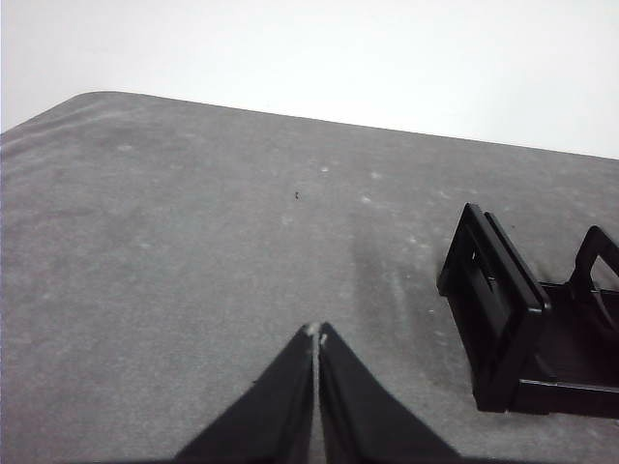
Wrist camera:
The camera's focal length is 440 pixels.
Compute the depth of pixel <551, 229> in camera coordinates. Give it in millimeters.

approximately 487 millimeters

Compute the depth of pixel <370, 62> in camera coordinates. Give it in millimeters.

approximately 670 millimeters

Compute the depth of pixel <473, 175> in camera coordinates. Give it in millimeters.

approximately 596 millimeters

